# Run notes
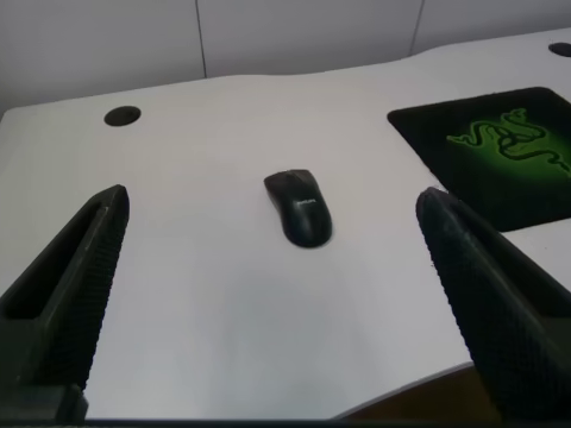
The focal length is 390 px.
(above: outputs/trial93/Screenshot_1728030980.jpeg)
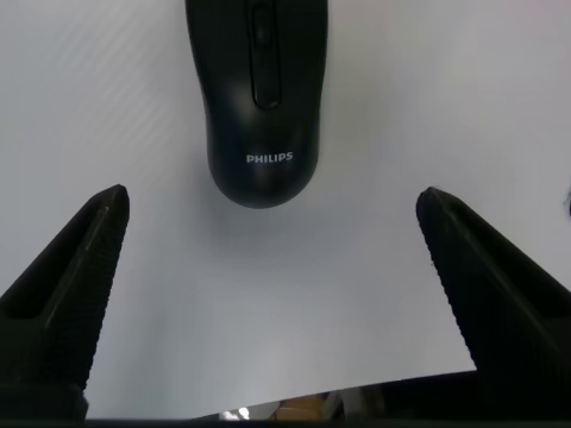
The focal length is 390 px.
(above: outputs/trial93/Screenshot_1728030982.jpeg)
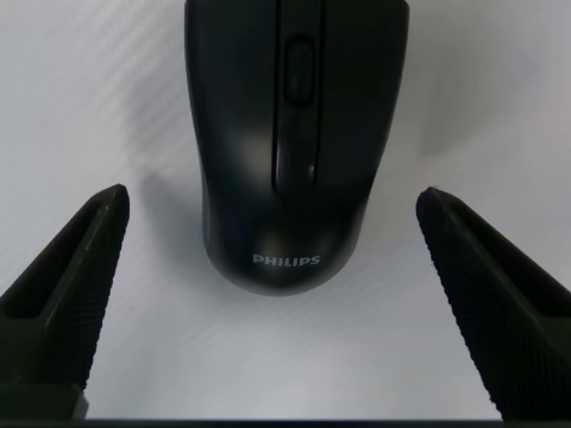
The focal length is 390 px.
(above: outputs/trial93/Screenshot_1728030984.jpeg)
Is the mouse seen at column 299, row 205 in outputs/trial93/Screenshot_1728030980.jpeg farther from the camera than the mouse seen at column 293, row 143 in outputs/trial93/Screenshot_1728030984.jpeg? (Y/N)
Y
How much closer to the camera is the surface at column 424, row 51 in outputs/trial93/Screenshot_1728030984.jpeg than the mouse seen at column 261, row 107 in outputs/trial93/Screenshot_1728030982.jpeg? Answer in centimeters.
3.4 centimetres
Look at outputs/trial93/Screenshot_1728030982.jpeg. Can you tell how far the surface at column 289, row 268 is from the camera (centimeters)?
23.5 centimetres
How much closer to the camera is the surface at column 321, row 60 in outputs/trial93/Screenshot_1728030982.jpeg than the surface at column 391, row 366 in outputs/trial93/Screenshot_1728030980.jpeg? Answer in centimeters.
17.4 centimetres
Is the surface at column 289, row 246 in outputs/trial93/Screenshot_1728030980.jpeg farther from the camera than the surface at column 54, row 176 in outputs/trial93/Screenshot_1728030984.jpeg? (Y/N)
Y
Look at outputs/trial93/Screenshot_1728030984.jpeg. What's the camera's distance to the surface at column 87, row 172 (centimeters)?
13.4 centimetres
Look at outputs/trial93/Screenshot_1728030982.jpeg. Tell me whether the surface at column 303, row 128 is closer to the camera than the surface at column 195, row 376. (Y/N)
Y
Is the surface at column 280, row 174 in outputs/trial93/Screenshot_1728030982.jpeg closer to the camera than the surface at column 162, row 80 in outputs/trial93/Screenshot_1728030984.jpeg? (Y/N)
N
